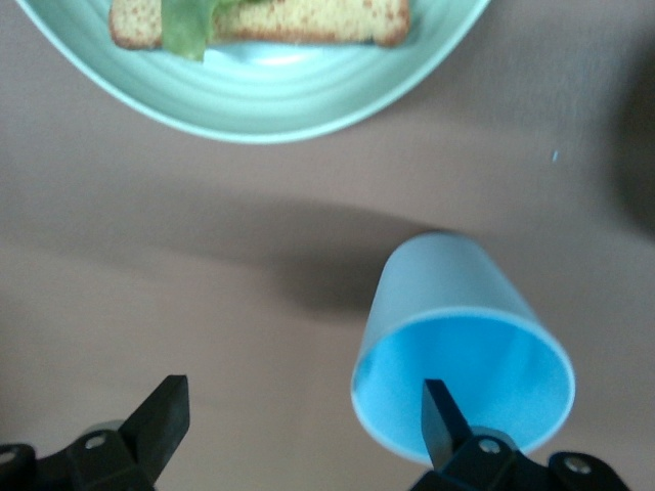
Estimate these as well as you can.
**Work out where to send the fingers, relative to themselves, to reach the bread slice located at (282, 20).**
0.7 cm left, then 14.6 cm up, then 1.0 cm back.

